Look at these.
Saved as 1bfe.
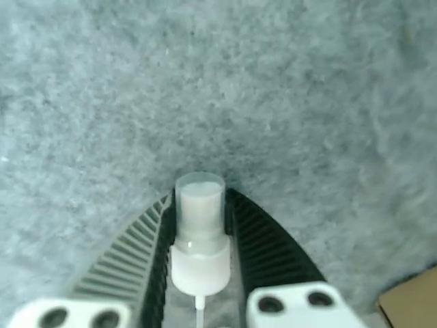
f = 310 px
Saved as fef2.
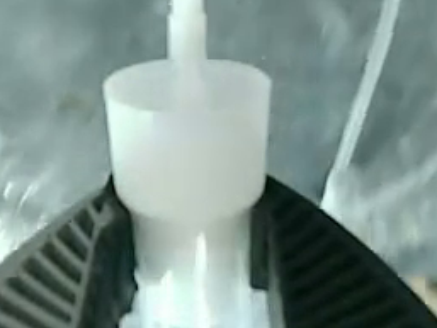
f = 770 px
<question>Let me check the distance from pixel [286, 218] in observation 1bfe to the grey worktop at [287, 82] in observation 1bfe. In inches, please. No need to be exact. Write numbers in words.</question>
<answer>Two inches</answer>
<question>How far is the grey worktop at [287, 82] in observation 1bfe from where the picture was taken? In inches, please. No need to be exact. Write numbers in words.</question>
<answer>Four inches</answer>
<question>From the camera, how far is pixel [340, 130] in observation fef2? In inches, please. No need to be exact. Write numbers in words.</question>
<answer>Six inches</answer>
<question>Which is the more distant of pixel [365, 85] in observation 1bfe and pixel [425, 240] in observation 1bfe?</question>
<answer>Pixel [425, 240] in observation 1bfe</answer>
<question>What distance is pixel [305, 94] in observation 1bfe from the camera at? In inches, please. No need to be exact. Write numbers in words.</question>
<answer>Four inches</answer>
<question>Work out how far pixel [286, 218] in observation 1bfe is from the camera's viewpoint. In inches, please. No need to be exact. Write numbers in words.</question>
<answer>Five inches</answer>
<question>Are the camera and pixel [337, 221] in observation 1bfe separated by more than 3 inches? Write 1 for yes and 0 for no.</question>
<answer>1</answer>
